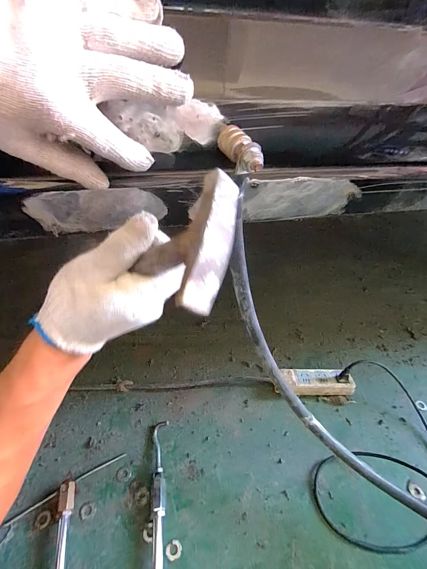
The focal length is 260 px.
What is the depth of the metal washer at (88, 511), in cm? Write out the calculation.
Edges: (87, 502), (87, 519)
Real span: about 2.8 cm
Span in the image = 519 - 502 = 17 px
Distance from the camera = focal length * real span / span in the image = 260 * 2.8 / 17 = 42.8 cm
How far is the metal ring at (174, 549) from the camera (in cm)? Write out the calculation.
Edges: (173, 539), (173, 561)
Real span: about 3.4 cm
Span in the image = 561 - 539 = 22 px
Distance from the camera = focal length * real span / span in the image = 260 * 3.4 / 22 = 40.2 cm
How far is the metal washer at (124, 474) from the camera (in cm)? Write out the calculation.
Edges: (123, 467), (123, 482)
Real span: about 2.8 cm
Span in the image = 482 - 467 = 15 px
Distance from the camera = focal length * real span / span in the image = 260 * 2.8 / 15 = 48.5 cm
